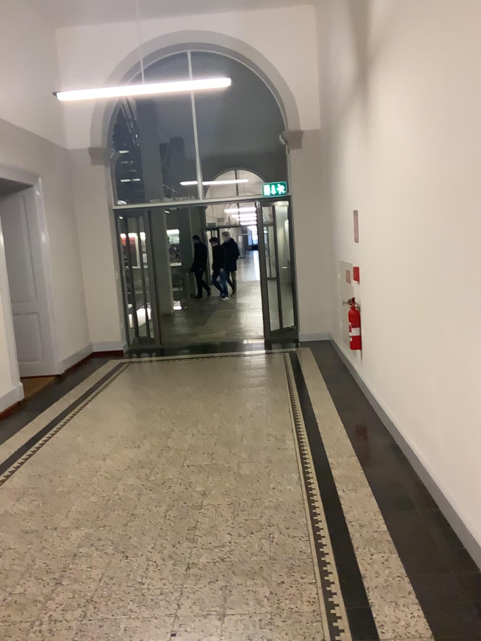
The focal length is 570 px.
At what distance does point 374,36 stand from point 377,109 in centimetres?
51

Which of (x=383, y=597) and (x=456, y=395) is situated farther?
(x=456, y=395)

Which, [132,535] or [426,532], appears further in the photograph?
[132,535]

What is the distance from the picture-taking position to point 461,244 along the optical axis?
254 centimetres

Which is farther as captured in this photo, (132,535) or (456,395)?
(132,535)

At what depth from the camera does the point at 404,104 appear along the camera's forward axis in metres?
3.32

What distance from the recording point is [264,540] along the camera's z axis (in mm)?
2941

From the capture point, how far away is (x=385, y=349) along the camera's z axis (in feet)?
14.3

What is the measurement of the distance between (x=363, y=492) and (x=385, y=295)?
1532mm

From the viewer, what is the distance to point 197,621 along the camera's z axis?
238 cm

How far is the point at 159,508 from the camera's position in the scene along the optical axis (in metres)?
3.38

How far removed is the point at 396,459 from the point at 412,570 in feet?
4.10

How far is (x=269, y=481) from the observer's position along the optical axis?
3.65 meters

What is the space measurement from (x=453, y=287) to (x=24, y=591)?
243cm

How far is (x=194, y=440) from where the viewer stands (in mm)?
4501

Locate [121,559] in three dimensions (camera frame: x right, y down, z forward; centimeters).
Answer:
(-59, 119, 286)

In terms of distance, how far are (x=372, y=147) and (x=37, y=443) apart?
353 centimetres

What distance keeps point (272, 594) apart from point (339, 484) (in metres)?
1.14

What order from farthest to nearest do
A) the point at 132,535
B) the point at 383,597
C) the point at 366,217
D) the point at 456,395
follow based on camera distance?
the point at 366,217
the point at 132,535
the point at 456,395
the point at 383,597

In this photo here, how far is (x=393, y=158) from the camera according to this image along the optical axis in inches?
146

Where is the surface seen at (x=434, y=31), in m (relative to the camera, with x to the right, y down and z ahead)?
(0.92, -1.37, 2.69)

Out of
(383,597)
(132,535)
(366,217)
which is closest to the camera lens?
(383,597)

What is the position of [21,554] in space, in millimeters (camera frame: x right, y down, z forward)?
(-1130, 1207, 2977)
